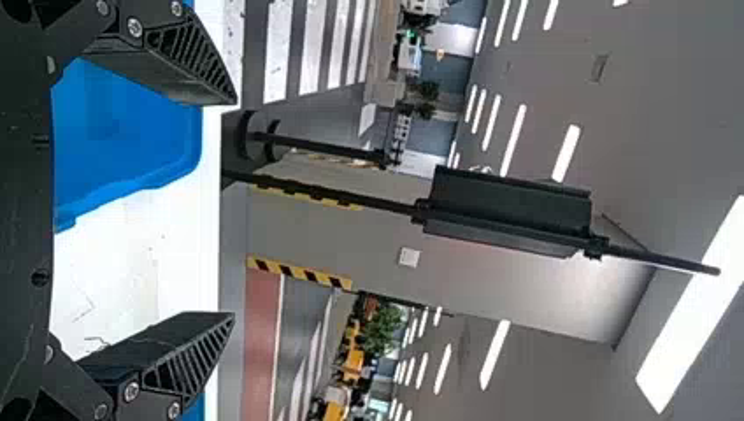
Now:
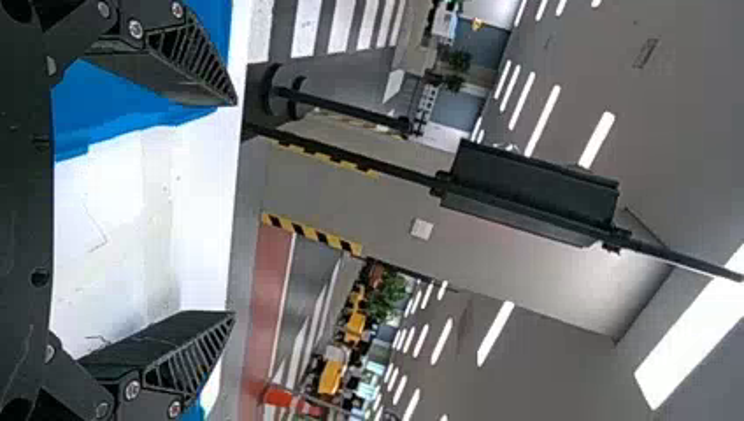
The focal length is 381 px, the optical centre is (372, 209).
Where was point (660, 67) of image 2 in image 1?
[614, 80]
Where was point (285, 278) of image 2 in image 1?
[277, 320]
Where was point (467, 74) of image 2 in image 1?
[437, 101]
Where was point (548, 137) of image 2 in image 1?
[519, 155]
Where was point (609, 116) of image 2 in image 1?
[575, 129]
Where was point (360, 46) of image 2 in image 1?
[331, 85]
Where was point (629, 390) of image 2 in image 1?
[631, 395]
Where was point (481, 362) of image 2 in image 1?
[485, 385]
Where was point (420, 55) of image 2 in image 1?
[389, 88]
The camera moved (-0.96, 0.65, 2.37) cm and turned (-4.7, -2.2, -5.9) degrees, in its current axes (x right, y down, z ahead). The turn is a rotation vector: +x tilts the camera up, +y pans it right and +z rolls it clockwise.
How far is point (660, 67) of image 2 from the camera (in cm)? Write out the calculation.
Match in image 1: (614, 80)
Lens distortion: small
Corrected for the turn = (614, 80) rotated by (4.7, 2.2, 5.9) degrees = (657, 68)
Shift in x = 657 - 660 = -3 px, too small to triangulate
Estimated depth ≈ 327.2 cm
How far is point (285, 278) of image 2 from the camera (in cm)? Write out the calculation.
Match in image 1: (277, 320)
Lens distortion: small
Corrected for the turn = (277, 320) rotated by (4.7, 2.2, 5.9) degrees = (285, 277)
Shift in y = 277 - 278 = -1 px, too small to triangulate
Estimated depth ≈ 412.9 cm
